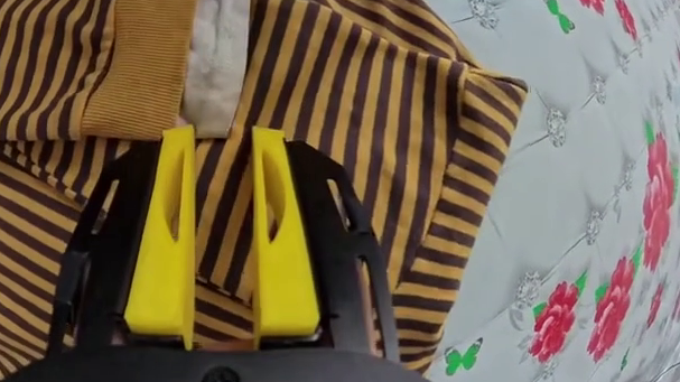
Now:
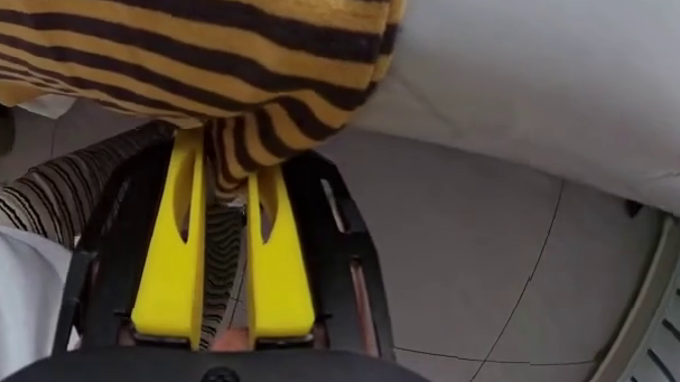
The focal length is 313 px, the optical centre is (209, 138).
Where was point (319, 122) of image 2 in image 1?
moved
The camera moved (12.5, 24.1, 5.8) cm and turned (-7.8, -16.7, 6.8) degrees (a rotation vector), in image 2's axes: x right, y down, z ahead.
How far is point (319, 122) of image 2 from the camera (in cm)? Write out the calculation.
Same point in image 1: it moved, so can't triangulate
Depth by eye ≈ 6.8 cm
